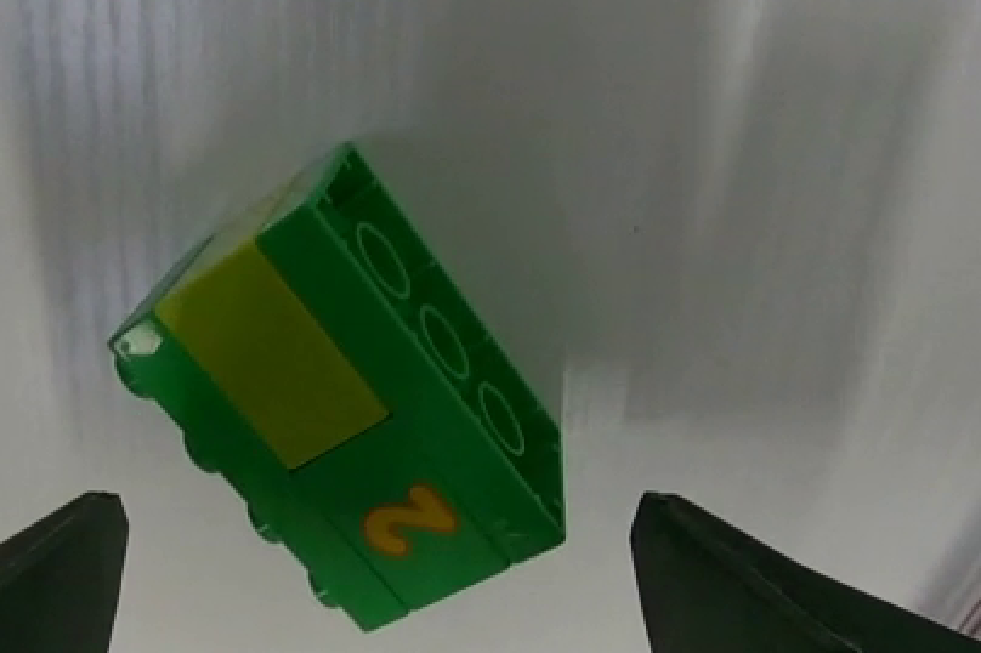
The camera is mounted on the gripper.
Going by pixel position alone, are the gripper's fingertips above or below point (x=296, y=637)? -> above
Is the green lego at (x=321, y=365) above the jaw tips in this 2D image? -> yes
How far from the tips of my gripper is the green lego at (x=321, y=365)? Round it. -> 0.03 m
